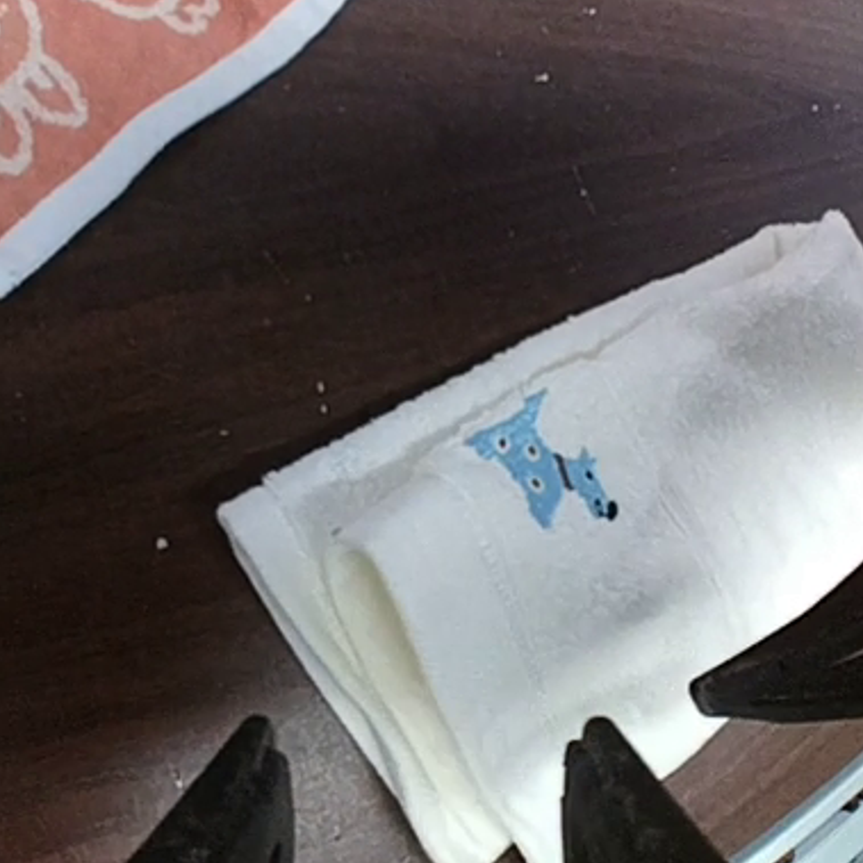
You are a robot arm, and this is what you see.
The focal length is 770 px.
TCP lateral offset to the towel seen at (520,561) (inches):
1 to the right
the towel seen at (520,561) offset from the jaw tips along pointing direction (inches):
4
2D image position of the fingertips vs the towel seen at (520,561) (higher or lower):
lower
